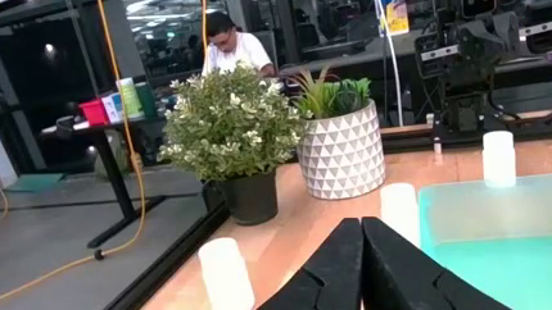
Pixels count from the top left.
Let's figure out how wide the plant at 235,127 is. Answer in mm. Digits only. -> 171
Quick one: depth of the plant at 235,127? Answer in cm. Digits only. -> 51.2
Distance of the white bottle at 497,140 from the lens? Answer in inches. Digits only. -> 21.3
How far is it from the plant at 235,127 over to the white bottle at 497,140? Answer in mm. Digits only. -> 338
